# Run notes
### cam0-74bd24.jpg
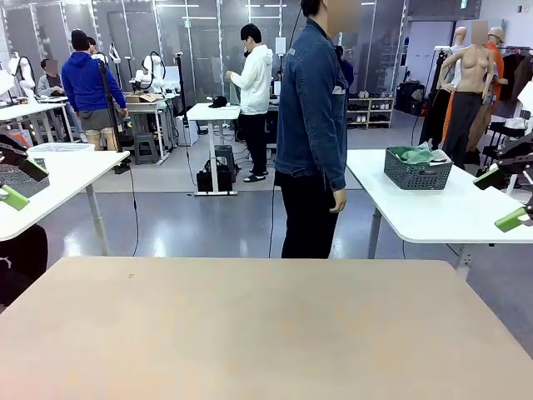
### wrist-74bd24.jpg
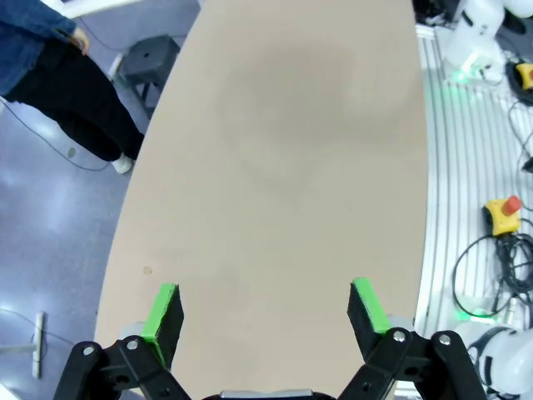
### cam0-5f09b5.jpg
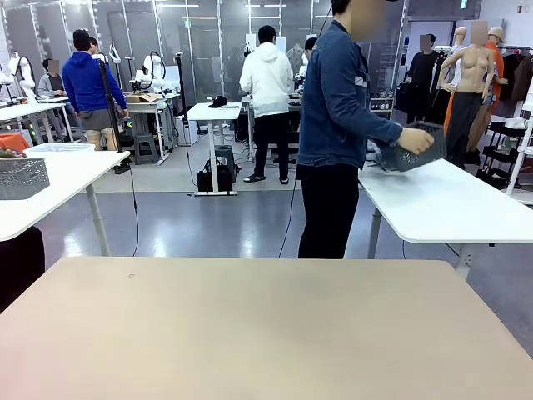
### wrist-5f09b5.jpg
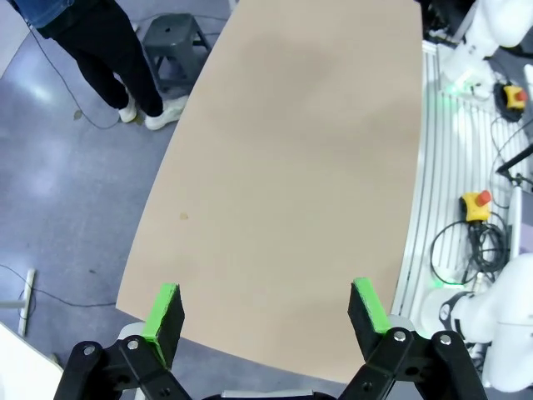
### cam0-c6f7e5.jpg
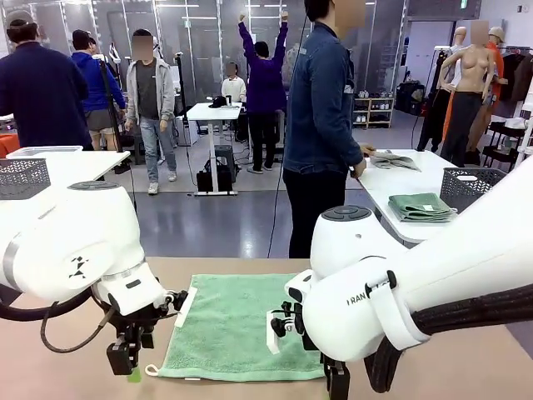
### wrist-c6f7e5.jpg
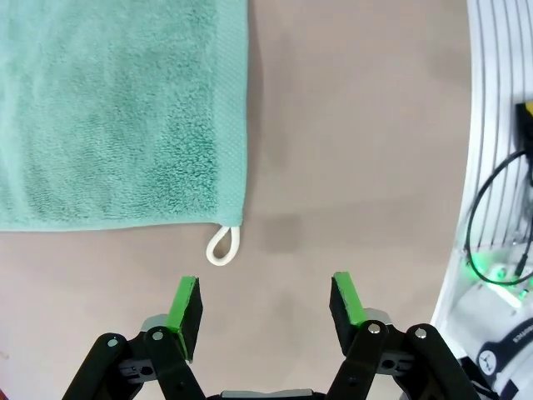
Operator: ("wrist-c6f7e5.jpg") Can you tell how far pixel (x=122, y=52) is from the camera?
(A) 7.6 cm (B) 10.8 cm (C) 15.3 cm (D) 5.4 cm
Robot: C
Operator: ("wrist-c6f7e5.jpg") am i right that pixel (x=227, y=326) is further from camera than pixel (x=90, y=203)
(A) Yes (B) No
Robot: A
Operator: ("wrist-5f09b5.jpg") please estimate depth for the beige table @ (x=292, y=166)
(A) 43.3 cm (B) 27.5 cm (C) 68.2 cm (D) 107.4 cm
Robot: C
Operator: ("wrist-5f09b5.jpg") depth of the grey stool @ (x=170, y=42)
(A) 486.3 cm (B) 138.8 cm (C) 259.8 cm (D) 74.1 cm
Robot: B
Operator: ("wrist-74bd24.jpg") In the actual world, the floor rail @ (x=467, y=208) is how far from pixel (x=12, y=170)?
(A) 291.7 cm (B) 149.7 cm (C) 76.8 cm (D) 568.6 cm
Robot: A
